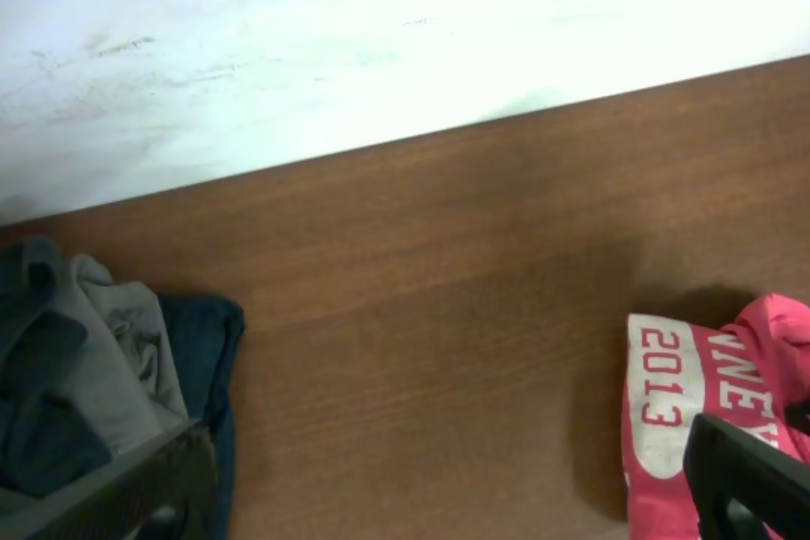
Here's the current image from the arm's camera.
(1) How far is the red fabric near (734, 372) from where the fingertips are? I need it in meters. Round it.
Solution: 0.37m
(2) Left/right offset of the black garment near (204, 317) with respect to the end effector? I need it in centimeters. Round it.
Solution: Left: 19cm
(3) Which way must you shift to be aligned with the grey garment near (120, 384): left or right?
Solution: Left
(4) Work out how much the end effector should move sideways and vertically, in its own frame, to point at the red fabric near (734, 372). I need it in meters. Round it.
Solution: Right: 0.22m, down: 0.17m
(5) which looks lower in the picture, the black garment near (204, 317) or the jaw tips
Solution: The jaw tips
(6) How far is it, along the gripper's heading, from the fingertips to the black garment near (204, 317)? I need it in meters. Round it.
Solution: 0.25m
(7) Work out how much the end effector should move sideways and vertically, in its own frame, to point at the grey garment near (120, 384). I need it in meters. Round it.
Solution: Left: 0.22m, down: 0.13m
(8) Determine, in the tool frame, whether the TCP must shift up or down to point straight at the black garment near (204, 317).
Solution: Down
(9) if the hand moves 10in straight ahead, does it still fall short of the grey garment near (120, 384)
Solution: No
